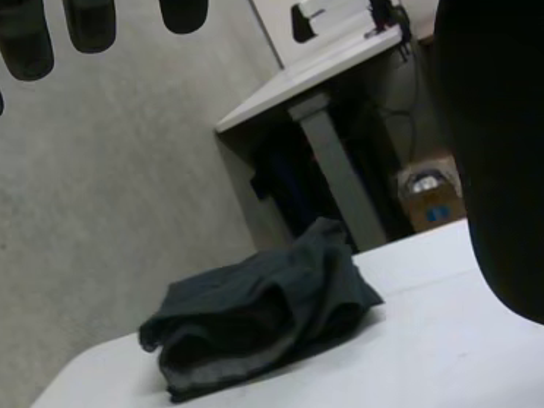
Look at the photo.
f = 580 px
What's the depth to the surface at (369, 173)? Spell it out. One hundred seventy-eight centimetres.
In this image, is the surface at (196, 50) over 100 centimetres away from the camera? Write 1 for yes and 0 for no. 1
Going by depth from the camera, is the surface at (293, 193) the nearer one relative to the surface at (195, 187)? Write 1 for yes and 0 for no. 0
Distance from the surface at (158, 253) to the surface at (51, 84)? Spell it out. Forty-one centimetres.
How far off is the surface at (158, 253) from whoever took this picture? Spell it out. One hundred twenty-three centimetres.
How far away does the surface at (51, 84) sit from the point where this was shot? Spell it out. One hundred eleven centimetres.
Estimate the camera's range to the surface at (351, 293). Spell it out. Fifty-four centimetres.
